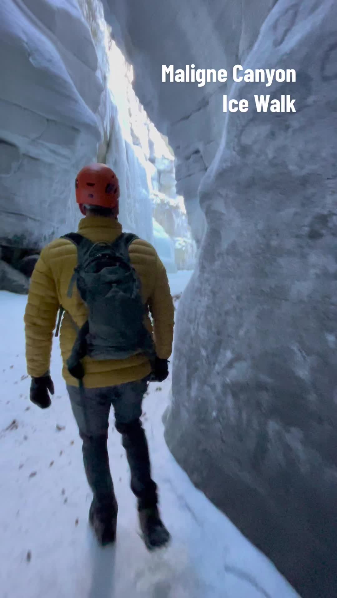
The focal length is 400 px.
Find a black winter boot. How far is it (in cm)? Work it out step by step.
Pixel: (104, 523)
Edges: (94, 499), (107, 543)
Span in the image = √((107 − 94)² + (543 − 499)²) = 46 px
Physical span ≈ 21.9 cm
Distance from the camera = focal length × physical span ÷ span in the image = 400 × 21.9 ÷ 46 = 190.4 cm
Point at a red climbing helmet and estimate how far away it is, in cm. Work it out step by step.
Pixel: (97, 187)
Edges: (79, 172), (117, 204)
Span in the image = √((117 − 79)² + (204 − 172)²) = 50 px
Physical span ≈ 22.0 cm
Distance from the camera = focal length × physical span ÷ span in the image = 400 × 22.0 ÷ 50 = 176.0 cm
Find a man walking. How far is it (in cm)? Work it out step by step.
Pixel: (102, 343)
Edges: (87, 167), (114, 538)
Span in the image = √((114 − 87)² + (538 − 167)²) = 372 px
Physical span ≈ 163.5 cm
Distance from the camera = focal length × physical span ÷ span in the image = 400 × 163.5 ÷ 372 = 175.8 cm
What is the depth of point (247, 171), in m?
1.875
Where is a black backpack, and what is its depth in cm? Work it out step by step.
Pixel: (108, 303)
Edges: (103, 242), (111, 358)
Span in the image = √((111 − 103)² + (358 − 242)²) = 116 px
Physical span ≈ 47.8 cm
Distance from the camera = focal length × physical span ÷ span in the image = 400 × 47.8 ÷ 116 = 164.8 cm
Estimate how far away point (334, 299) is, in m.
1.493
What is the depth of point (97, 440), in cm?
179.5
